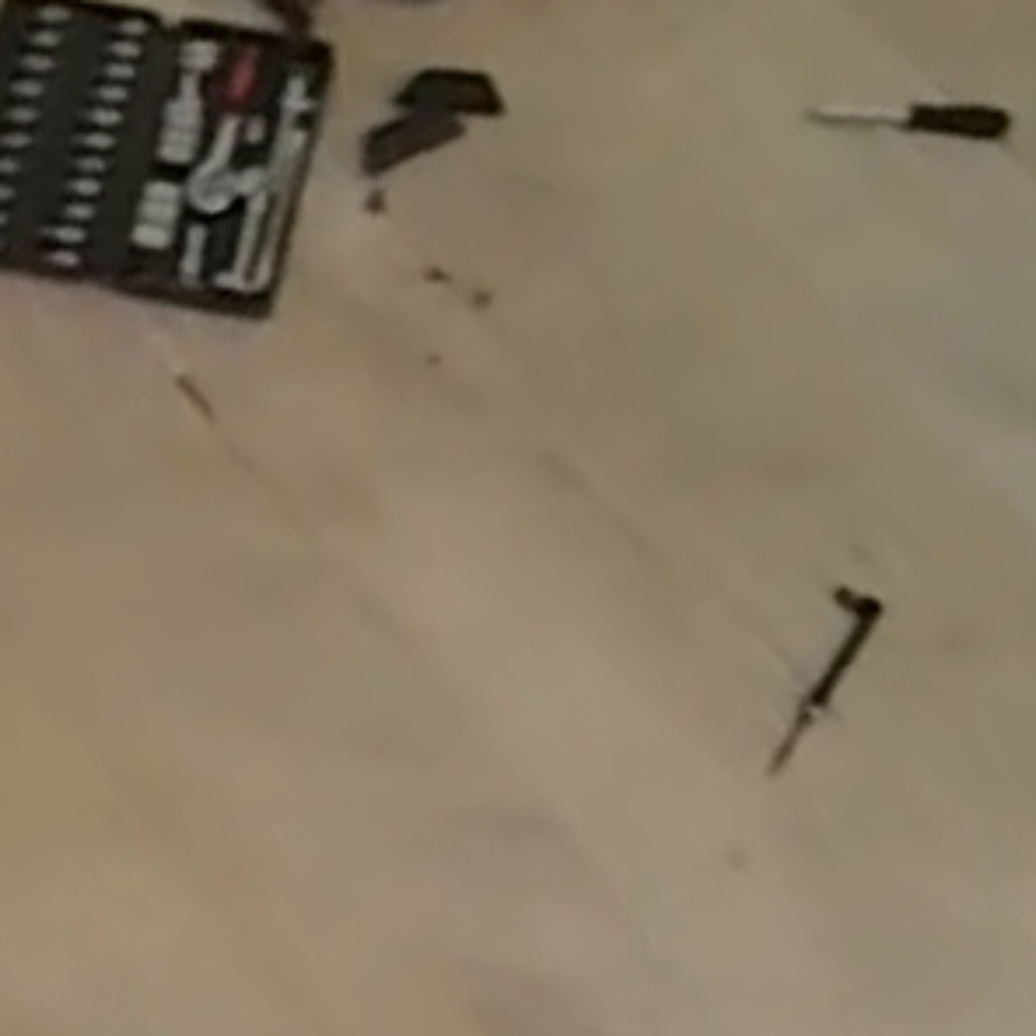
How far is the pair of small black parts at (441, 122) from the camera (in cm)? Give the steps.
Edge pixels: (360, 150), (496, 84)
True size parallel to the image plane ≈ 11.0 cm
Size in pixels = √((496 − 360)² + (150 − 84)²) = 151 px
Focal length ≈ 2200 px
Distance from the camera = focal length × true size ÷ size in pixels = 2200 × 11.0 ÷ 151 = 160.3 cm
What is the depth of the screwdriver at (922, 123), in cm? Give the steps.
Edge pixels: (812, 109), (1012, 127)
True size parallel to the image plane ≈ 14.6 cm
Size in pixels = √((1012 − 812)² + (127 − 109)²) = 201 px
Distance from the camera = focal length × true size ÷ size in pixels = 2200 × 14.6 ÷ 201 = 159.8 cm
